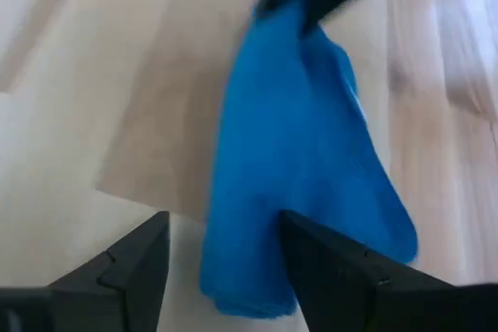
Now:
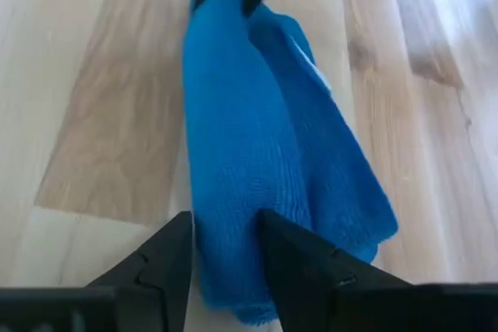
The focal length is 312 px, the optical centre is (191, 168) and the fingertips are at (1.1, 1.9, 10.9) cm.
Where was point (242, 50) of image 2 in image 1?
[290, 67]
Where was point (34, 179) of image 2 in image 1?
[93, 165]
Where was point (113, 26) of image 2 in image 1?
[173, 32]
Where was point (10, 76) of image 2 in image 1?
[79, 71]
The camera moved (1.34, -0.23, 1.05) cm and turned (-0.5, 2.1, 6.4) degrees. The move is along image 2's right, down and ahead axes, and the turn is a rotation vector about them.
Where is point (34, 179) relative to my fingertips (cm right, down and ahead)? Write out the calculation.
In image 1: (93, 165)
Lens distortion: small
With the camera's turn undone = (93, 165) rotated by (0.5, -2.1, -6.4) degrees = (80, 174)
Disparity in x = 80 - 34 = 46 px
Pixels from centre = 80 - 191 = -111 px
Depth = (focal length × move right - pixels from centre × move ahead) / disparity = (312 × 1.34 - (-111) × 1.05) / 46 = (418.08 - (-116.55)) / 46 = 534.63 / 46 = 11.6 cm
Right of the camera = (x - centre x) × depth / focal length = (34 - 191) × 11.6 / 312 = -5.8 cm
Down from the camera = (y - centre y) × depth / focal length = (179 - 168) × 11.6 / 312 = 0.4 cm
From the fingertips = (right, down, depth) - fingertips = (-5.8, 0.4, 11.6) - (1.1, 1.9, 10.9) = (-6.9, -1.5, 0.7) cm
Between the fingers? no
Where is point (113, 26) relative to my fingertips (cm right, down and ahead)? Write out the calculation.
In image 1: (173, 32)
Lens distortion: small
With the camera's turn undone = (173, 32) rotated by (0.5, -2.1, -6.4) degrees = (146, 32)
Disparity in x = 146 - 113 = 33 px
Pixels from centre = 146 - 191 = -45 px
Depth = (focal length × move right - pixels from centre × move ahead) / disparity = (312 × 1.34 - (-45) × 1.05) / 33 = (418.08 - (-47.25)) / 33 = 465.33 / 33 = 14.1 cm
Right of the camera = (x - centre x) × depth / focal length = (113 - 191) × 14.1 / 312 = -3.5 cm
Down from the camera = (y - centre y) × depth / focal length = (26 - 168) × 14.1 / 312 = -6.4 cm
From the fingertips = (right, down, depth) - fingertips = (-3.5, -6.4, 14.1) - (1.1, 1.9, 10.9) = (-4.6, -8.3, 3.2) cm
Between the fingers? no
